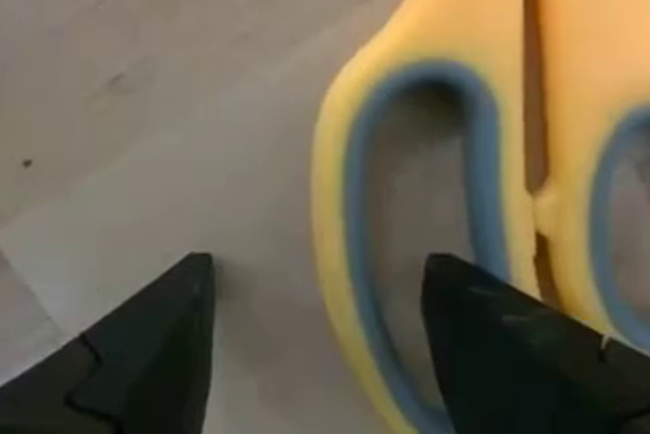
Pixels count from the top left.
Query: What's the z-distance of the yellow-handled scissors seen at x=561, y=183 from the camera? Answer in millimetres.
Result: around 91 millimetres
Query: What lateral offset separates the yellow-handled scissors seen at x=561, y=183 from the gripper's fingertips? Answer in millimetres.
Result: right 32 millimetres
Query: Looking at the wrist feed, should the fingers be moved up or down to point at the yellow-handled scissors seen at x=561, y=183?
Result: up
